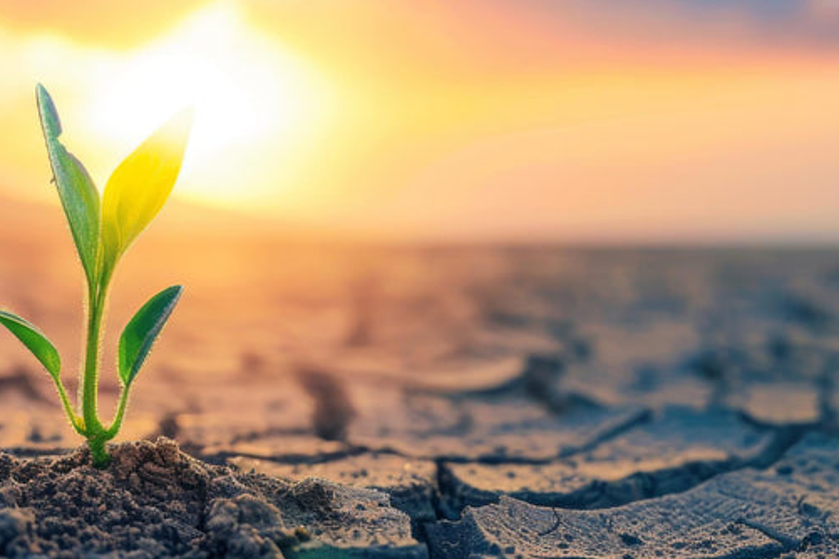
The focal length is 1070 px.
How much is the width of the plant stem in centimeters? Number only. 0.3
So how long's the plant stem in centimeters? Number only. 4.2
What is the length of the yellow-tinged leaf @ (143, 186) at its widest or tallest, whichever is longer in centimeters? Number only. 3.8
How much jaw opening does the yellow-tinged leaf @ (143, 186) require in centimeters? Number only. 1.3
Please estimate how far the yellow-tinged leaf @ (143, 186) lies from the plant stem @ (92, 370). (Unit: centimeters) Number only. 4.2
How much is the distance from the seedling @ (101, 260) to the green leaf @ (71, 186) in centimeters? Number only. 1.7
